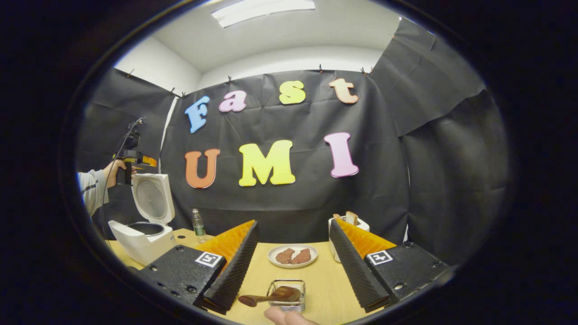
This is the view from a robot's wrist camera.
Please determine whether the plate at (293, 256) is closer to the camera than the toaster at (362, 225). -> No
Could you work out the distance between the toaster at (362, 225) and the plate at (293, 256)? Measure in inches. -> 12.6 inches
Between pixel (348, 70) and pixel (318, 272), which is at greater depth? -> Pixel (348, 70)
